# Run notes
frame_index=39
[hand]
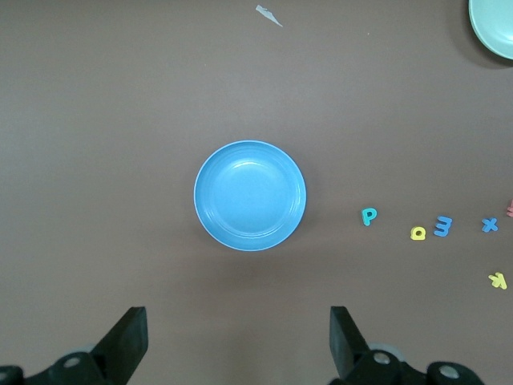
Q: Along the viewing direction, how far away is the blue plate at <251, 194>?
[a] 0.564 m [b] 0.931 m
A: [a] 0.564 m
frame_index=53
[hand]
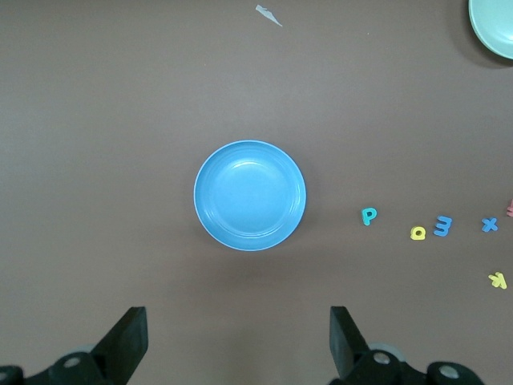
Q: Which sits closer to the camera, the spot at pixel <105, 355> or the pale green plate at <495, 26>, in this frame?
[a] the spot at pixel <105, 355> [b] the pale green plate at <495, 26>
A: [a] the spot at pixel <105, 355>
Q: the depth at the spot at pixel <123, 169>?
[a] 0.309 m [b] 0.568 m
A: [b] 0.568 m
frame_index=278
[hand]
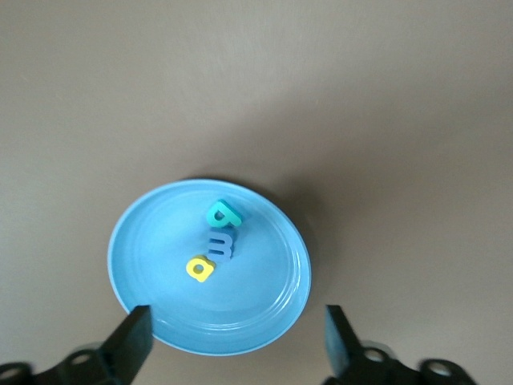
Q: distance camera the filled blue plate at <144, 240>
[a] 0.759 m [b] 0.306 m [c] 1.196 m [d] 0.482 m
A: [b] 0.306 m
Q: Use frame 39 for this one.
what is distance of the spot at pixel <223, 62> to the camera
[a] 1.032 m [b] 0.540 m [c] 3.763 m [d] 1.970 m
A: [b] 0.540 m
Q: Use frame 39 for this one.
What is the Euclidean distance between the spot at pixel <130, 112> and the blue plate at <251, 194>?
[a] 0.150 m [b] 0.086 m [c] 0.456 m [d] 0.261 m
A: [d] 0.261 m
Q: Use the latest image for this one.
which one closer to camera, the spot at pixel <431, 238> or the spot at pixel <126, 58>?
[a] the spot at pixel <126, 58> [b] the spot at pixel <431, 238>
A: [a] the spot at pixel <126, 58>
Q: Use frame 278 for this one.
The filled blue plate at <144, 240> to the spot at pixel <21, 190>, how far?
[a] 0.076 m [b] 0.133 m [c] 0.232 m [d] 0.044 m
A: [b] 0.133 m
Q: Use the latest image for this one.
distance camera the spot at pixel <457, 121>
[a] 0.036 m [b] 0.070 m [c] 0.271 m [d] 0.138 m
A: [c] 0.271 m
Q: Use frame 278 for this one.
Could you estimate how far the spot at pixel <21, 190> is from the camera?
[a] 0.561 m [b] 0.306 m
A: [b] 0.306 m
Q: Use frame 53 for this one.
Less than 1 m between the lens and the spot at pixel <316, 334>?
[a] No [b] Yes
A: [b] Yes
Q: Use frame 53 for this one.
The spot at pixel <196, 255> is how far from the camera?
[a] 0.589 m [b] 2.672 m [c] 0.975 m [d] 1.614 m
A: [a] 0.589 m
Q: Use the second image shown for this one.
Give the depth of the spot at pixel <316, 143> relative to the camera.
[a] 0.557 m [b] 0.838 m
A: [a] 0.557 m
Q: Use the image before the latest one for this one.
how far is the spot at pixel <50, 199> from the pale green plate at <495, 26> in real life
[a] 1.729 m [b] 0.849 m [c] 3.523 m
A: [b] 0.849 m
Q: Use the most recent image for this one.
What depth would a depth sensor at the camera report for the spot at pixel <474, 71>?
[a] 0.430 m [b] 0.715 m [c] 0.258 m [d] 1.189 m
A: [c] 0.258 m
